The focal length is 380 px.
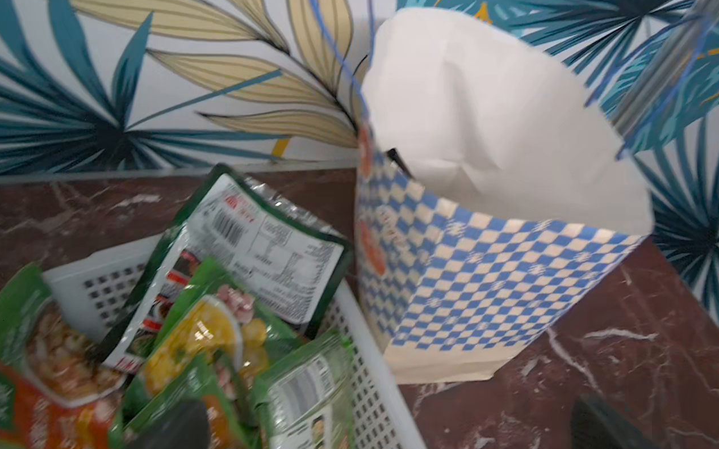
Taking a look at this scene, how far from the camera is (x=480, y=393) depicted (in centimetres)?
46.1

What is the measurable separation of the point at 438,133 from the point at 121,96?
41.5 centimetres

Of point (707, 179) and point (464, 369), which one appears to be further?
point (707, 179)

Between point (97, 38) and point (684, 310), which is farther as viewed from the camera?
point (684, 310)

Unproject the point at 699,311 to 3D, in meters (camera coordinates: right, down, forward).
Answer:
(0.552, 0.131, 0.587)

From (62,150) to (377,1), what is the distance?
1.496 ft

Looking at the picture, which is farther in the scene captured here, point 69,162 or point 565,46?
point 565,46

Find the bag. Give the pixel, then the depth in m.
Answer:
[481,281], 0.297 m

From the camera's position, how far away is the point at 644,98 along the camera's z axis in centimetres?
69.4

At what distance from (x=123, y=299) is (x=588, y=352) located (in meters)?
0.565

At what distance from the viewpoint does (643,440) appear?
0.074 metres

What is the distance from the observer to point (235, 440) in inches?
12.54

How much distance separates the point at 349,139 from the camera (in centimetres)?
63.9

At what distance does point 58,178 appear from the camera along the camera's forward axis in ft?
1.759

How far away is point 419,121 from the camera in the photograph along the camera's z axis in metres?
0.515

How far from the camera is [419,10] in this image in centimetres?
38.3

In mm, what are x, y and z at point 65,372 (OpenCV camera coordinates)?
(-242, 113, 344)

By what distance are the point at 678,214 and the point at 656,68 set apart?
0.856 ft
